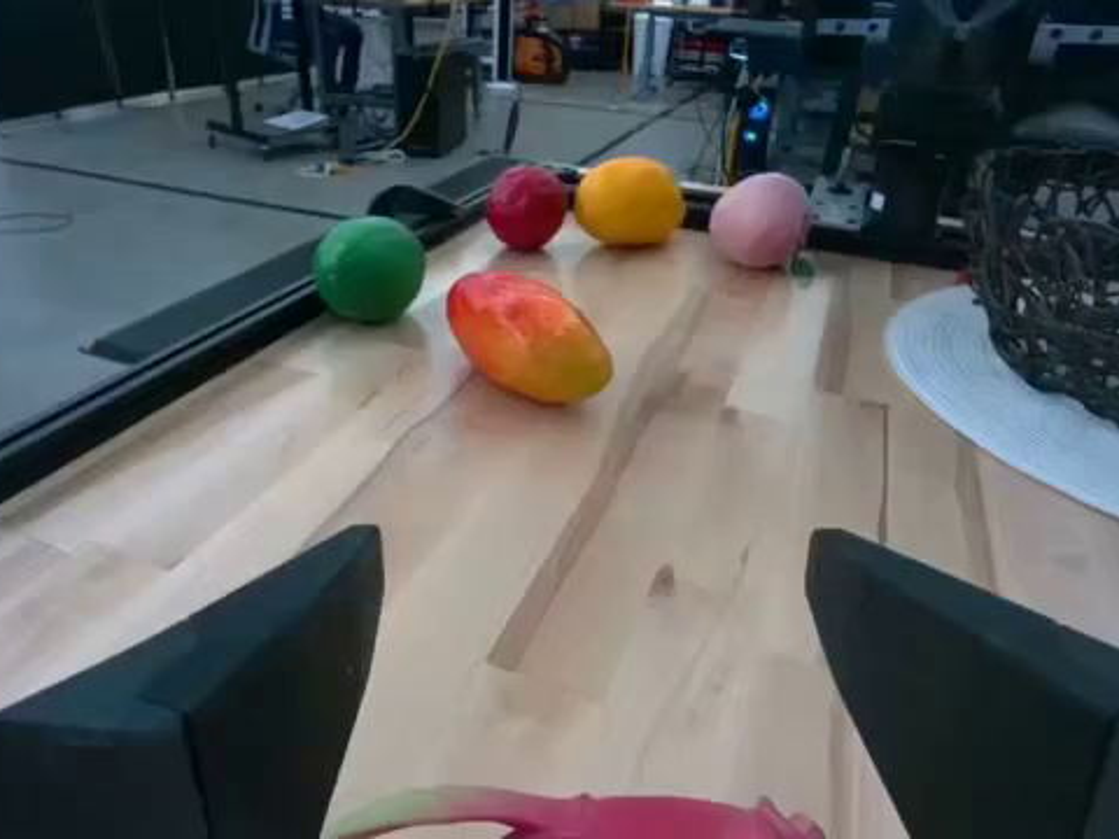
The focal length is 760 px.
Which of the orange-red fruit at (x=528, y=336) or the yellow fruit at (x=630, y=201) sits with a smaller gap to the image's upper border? the yellow fruit
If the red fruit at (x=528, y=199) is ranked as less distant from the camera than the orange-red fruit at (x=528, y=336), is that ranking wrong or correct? wrong
